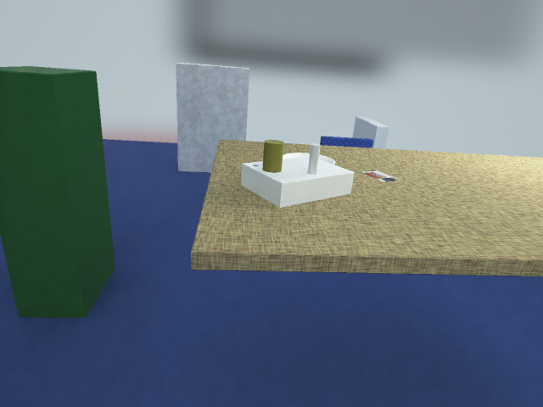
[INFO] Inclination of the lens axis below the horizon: 21°
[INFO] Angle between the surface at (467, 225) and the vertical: 90°
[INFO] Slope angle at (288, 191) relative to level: 90°
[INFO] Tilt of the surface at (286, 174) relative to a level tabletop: 1°
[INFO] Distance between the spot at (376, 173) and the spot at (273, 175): 35.3 centimeters
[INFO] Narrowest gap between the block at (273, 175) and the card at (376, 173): 13.7 centimeters
